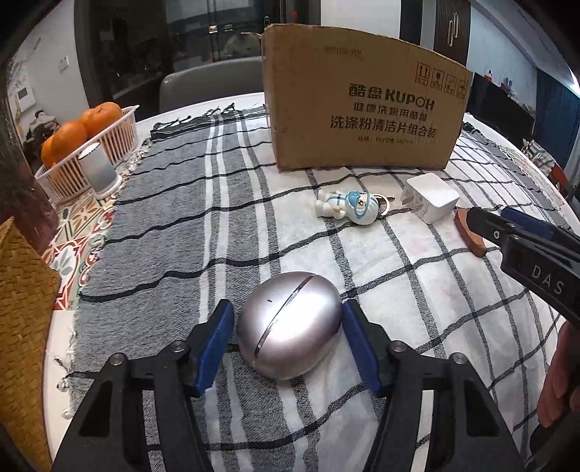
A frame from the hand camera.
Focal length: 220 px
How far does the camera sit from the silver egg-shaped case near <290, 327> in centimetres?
Around 9.9 cm.
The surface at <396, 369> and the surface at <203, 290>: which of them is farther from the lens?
The surface at <203, 290>.
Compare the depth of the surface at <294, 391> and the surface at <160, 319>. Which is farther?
The surface at <160, 319>.
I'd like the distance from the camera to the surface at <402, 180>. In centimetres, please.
Around 22.3 cm.
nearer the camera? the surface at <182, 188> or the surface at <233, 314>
The surface at <233, 314>.
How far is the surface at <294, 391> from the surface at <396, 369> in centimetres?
Around 6.2 cm.
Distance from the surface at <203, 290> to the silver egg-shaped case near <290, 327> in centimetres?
Around 7.3 cm.
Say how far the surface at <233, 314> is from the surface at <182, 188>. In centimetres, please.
Around 16.7 cm.
